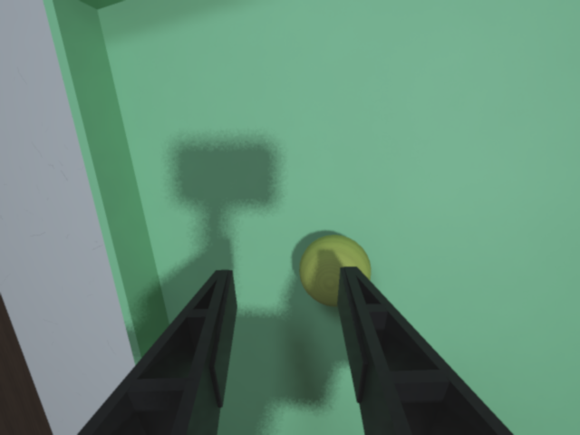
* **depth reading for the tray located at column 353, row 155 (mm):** 160
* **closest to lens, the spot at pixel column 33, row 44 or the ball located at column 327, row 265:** ball located at column 327, row 265
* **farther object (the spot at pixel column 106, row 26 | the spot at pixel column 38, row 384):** spot at pixel column 38, row 384
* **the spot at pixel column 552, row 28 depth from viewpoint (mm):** 132
